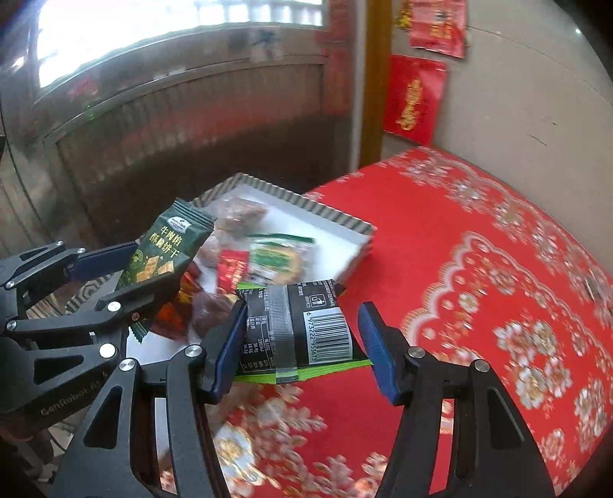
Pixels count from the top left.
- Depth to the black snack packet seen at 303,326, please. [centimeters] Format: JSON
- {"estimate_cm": 9.7}
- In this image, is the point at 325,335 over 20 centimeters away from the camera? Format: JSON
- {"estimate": false}
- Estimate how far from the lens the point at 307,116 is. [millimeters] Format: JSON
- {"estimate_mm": 519}
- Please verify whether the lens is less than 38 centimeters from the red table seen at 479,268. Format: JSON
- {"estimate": true}
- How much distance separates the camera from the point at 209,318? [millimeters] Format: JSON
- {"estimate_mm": 156}
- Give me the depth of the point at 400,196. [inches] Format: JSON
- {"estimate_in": 13.8}
